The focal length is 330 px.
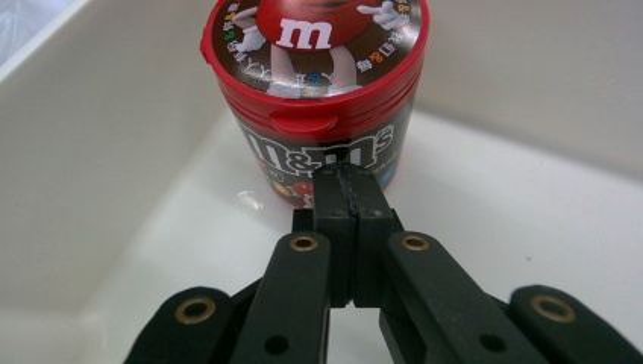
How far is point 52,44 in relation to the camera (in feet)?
0.296

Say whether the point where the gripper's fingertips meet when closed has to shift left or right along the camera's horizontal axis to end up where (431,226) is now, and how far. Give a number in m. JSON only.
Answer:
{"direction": "right", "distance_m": 0.038}

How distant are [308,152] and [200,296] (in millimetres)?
44

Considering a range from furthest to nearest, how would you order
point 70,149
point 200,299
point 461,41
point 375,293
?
point 461,41, point 70,149, point 375,293, point 200,299

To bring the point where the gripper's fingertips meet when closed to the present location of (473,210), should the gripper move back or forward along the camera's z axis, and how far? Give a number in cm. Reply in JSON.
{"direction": "forward", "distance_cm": 2.7}

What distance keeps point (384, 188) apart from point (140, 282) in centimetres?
11.3

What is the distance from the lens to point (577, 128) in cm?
13.5

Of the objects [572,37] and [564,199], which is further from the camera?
[564,199]

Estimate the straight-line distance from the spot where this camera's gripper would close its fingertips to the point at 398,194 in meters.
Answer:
0.043

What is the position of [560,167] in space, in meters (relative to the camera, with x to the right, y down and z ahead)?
(0.105, -0.006, 0.144)

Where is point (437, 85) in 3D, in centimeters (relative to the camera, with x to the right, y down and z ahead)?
(5.4, -4.4, 15.1)

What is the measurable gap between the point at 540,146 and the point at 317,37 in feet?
0.391

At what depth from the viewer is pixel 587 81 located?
0.119 m

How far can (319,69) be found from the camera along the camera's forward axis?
0.274 feet

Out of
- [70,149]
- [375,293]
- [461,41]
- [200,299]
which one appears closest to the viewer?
[200,299]

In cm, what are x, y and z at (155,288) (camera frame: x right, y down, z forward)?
(-7.0, 4.6, 13.9)

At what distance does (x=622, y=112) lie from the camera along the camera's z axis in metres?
0.122

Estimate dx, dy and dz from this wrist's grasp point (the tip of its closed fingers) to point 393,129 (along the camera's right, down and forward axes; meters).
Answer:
(0.014, -0.023, -0.008)

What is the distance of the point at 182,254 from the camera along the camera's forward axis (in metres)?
0.145

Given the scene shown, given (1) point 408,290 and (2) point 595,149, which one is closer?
(1) point 408,290

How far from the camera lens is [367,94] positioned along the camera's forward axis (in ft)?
0.267

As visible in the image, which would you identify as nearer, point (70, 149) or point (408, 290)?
point (408, 290)

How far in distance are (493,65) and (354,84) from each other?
82 millimetres

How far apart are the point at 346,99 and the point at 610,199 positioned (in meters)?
0.129

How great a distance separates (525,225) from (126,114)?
0.526 feet

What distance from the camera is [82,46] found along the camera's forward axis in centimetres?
9.6

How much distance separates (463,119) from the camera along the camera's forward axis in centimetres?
15.7
